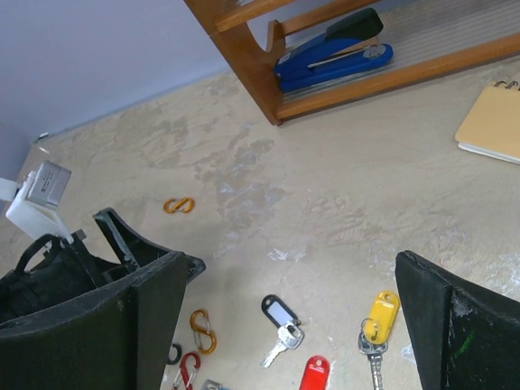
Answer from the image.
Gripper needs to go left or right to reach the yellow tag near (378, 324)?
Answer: right
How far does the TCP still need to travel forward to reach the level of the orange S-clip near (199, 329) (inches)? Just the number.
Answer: 2.7
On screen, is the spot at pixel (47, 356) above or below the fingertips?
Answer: below
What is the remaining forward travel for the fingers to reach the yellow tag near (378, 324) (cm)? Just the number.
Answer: 4.5
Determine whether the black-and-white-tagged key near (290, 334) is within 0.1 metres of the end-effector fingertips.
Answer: no
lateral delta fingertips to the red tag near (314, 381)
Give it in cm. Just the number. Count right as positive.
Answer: 2.1
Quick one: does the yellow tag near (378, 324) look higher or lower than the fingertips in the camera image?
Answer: lower
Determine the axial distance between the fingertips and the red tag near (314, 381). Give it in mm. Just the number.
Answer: 6
